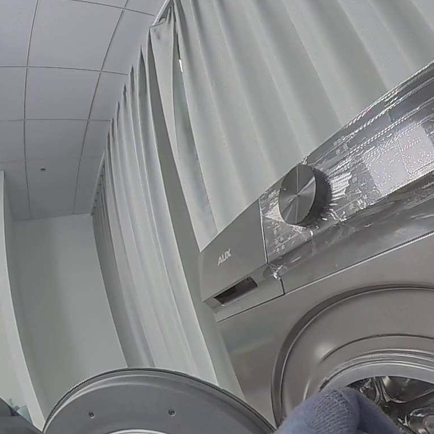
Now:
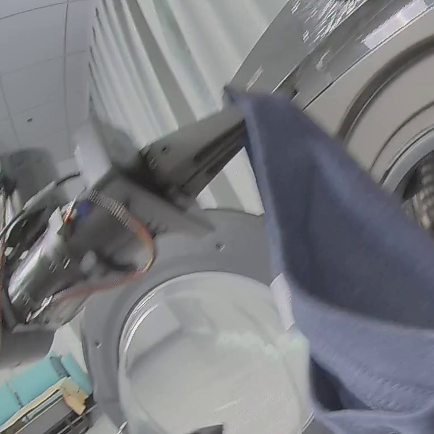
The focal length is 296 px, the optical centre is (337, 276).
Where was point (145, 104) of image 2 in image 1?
[147, 196]
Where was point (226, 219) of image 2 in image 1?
[179, 386]
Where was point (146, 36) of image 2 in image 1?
[161, 132]
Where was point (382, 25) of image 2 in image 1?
[331, 260]
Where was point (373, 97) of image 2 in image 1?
[320, 315]
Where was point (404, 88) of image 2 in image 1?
[346, 317]
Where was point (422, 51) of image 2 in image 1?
[364, 293]
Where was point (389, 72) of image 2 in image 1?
[334, 301]
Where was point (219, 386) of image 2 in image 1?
out of view
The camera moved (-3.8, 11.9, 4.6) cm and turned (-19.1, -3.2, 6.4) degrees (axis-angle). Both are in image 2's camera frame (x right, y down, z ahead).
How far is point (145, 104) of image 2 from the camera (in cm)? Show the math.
Same point in image 1: (147, 196)
Lens distortion: too large to triangulate
Estimated depth ≈ 137.4 cm
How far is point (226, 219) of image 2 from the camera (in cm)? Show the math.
Same point in image 1: (179, 386)
Lens distortion: too large to triangulate
Estimated depth ≈ 35.8 cm
